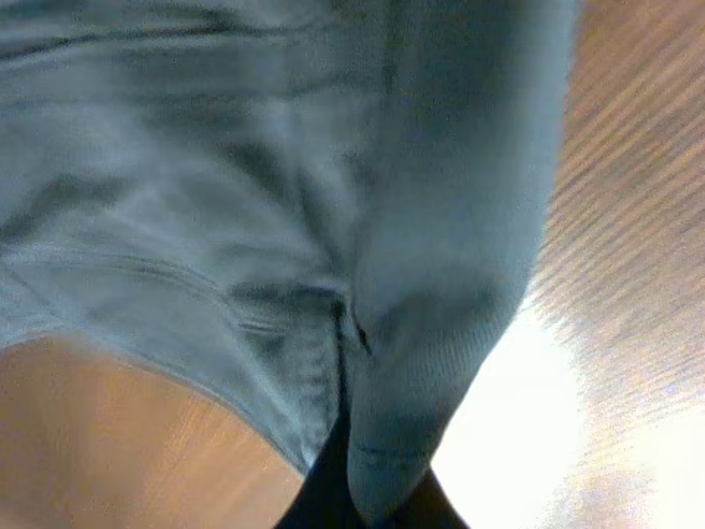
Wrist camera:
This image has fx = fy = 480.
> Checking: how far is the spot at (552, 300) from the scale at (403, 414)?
I don't see a scale.
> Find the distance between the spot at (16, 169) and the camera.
15.2 centimetres.
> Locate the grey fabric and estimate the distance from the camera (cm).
(273, 191), 11.9 centimetres
